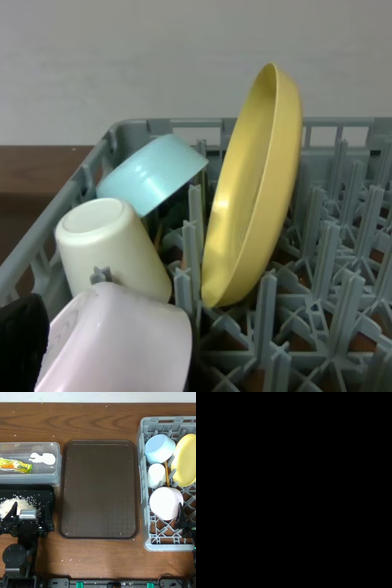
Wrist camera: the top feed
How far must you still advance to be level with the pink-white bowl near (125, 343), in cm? 4 cm
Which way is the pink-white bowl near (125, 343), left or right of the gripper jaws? Left
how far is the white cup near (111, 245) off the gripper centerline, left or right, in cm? Left: 7 cm
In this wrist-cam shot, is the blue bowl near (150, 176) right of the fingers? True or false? False
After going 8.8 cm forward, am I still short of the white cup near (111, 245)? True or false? True
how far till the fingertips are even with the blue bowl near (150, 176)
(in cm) 21 cm
